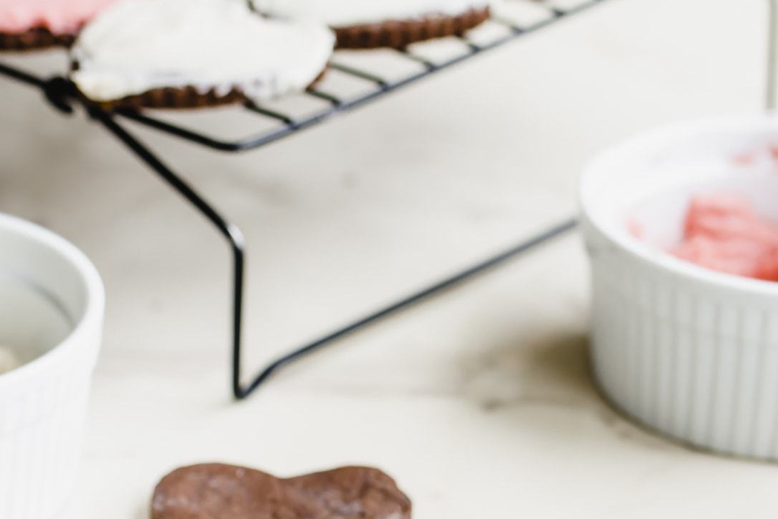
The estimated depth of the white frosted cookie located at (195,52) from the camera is 636 mm.
